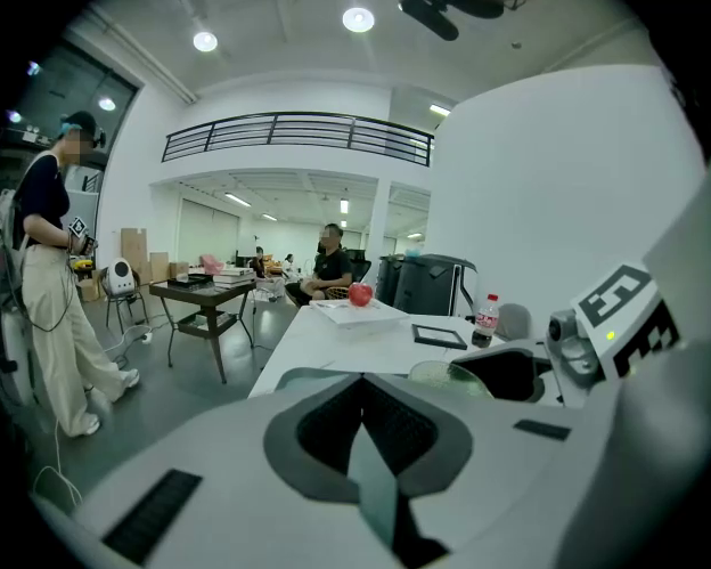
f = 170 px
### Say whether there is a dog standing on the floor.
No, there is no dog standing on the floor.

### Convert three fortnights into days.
Three fortnights are 42 days.

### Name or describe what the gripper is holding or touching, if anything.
Nothing that can be clearly seen

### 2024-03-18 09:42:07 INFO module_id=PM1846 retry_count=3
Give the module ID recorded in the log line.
The module ID in the log line is PM1846.

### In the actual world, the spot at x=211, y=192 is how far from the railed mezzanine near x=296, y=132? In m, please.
Approximately 3.0 metres

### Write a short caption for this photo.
Robot gripper's view of a bright workspace

